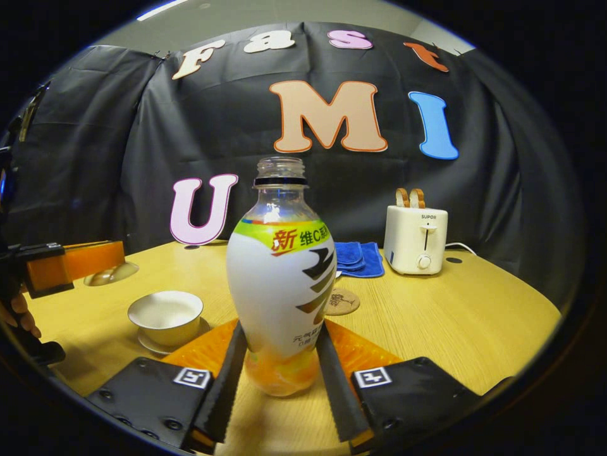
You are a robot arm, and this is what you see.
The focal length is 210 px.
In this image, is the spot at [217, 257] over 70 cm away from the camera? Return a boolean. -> false
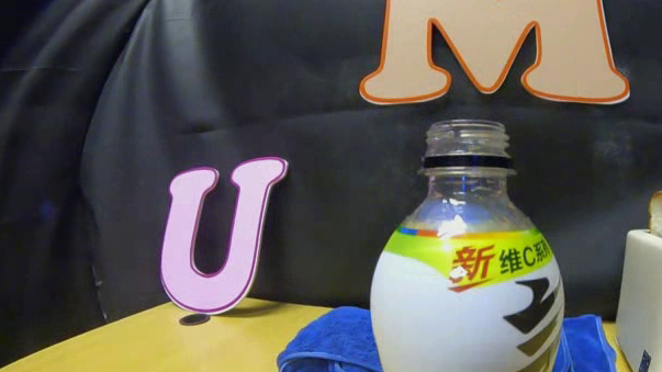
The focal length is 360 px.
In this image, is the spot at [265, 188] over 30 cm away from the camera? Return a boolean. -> true
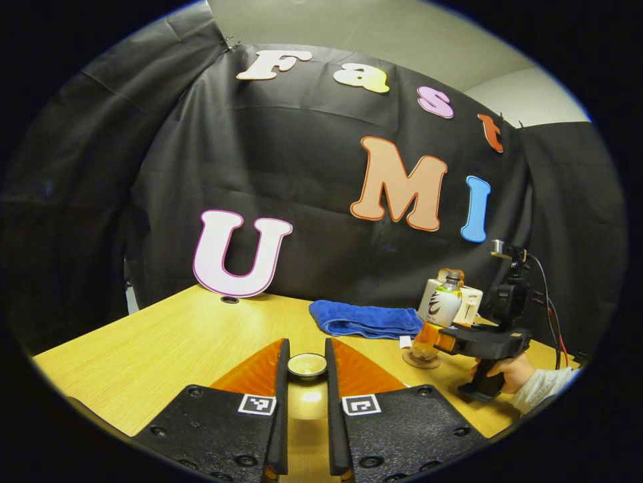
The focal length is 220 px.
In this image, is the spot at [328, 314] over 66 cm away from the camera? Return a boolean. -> false
